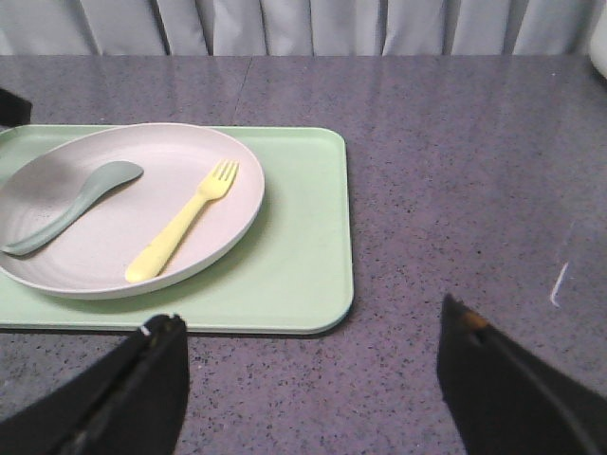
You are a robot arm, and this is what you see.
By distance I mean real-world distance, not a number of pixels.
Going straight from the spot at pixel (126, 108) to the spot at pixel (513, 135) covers 46.0 centimetres.
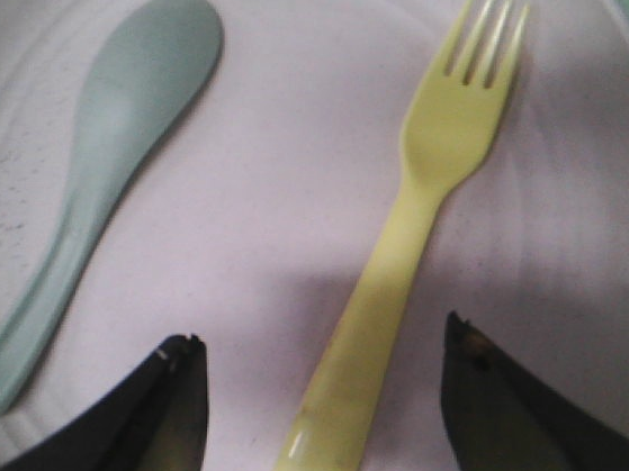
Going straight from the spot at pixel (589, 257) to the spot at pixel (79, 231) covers 15.4 centimetres.
